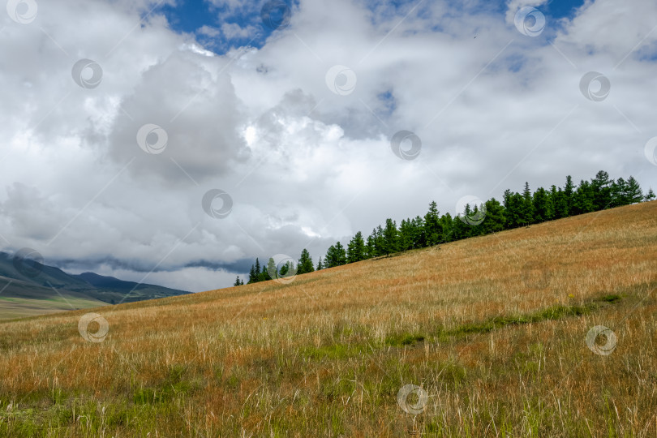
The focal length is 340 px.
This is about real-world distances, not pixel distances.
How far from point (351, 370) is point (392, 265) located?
42.1 meters

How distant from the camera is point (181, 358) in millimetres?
6027

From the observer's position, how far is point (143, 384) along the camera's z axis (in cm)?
482

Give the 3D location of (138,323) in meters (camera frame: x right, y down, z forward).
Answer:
(-7.73, 4.24, 13.95)

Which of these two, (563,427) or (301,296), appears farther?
(301,296)

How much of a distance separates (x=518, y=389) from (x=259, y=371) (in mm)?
3466

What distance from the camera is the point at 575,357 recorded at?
457 cm

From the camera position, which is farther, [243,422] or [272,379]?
[272,379]

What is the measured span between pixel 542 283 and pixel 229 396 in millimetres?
14124

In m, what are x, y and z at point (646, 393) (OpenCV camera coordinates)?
(3.06, 1.68, 3.31)

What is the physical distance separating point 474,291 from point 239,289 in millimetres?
36616

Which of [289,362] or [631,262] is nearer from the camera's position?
[289,362]

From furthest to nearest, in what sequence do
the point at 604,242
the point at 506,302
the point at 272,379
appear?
the point at 604,242 > the point at 506,302 > the point at 272,379

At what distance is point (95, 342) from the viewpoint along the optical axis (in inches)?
352

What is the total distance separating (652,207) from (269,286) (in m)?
61.5

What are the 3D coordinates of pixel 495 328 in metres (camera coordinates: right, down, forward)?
(3.66, 2.38, 7.49)

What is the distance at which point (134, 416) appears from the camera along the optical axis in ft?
11.6

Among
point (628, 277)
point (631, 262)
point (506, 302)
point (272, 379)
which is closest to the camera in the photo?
point (272, 379)

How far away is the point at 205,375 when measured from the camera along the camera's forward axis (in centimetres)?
506

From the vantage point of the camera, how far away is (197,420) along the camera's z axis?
3.41 meters

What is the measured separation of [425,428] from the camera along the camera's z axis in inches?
116

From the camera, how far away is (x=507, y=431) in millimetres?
2791

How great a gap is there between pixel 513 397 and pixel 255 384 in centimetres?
301
